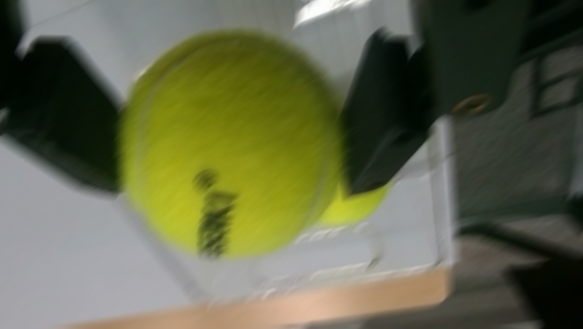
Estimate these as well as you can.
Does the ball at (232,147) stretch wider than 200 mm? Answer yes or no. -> no
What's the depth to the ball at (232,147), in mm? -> 86 mm
